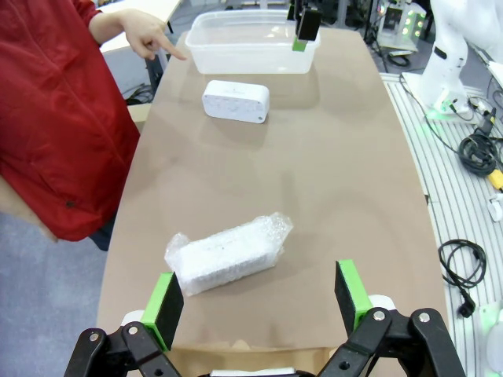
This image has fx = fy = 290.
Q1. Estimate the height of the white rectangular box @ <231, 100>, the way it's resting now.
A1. Approx. 7.2 cm

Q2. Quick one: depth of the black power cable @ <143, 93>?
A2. Approx. 200.6 cm

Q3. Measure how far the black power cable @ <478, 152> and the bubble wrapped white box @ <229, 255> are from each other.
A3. Approx. 81.1 cm

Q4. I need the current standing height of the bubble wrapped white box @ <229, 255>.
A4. Approx. 8.4 cm

